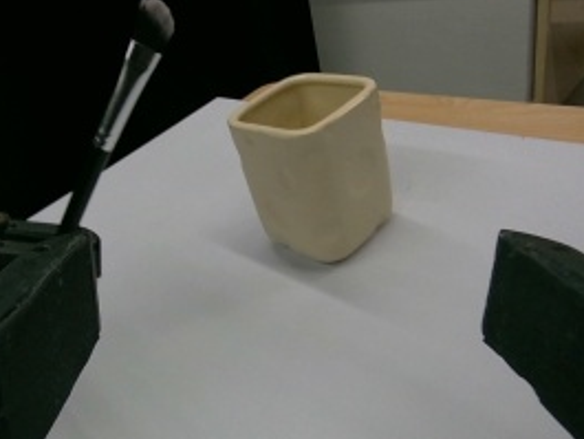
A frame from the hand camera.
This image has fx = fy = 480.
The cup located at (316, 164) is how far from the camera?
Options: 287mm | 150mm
287mm
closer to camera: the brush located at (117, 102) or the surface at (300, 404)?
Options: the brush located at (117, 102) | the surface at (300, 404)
the brush located at (117, 102)
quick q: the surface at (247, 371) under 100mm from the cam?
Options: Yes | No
No
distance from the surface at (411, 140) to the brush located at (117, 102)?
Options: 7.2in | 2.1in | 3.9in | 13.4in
13.4in
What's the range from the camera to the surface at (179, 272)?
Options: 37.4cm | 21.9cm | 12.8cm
37.4cm
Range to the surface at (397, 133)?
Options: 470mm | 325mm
470mm
